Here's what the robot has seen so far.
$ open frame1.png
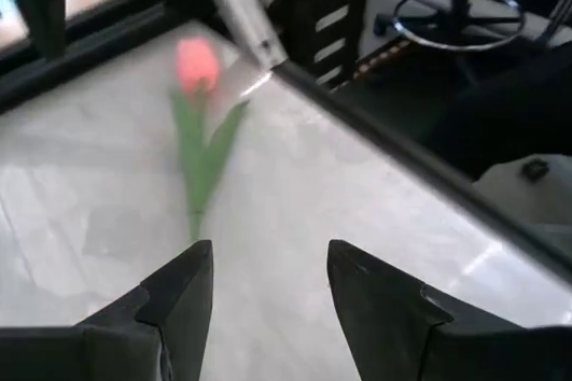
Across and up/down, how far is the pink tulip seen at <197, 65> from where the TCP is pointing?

0.040 meters to the left, 0.059 meters up

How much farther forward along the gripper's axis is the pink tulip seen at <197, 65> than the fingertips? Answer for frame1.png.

Around 0.169 meters

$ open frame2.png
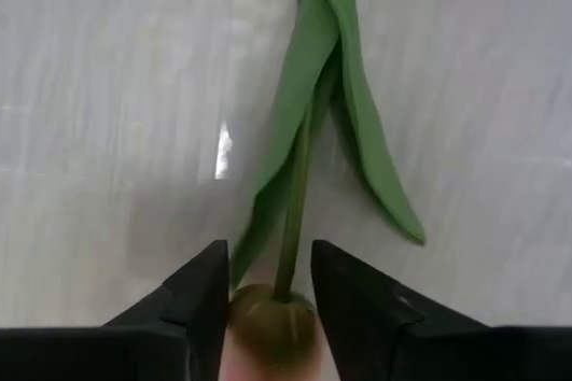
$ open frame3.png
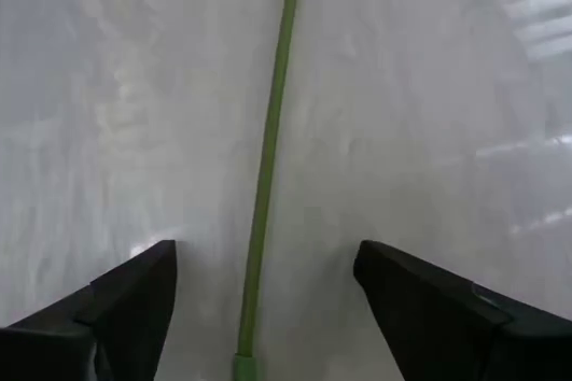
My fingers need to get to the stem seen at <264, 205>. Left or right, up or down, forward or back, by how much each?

0.002 meters to the left, 0.015 meters up, 0.006 meters forward

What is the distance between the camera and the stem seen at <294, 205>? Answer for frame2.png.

Around 0.102 meters

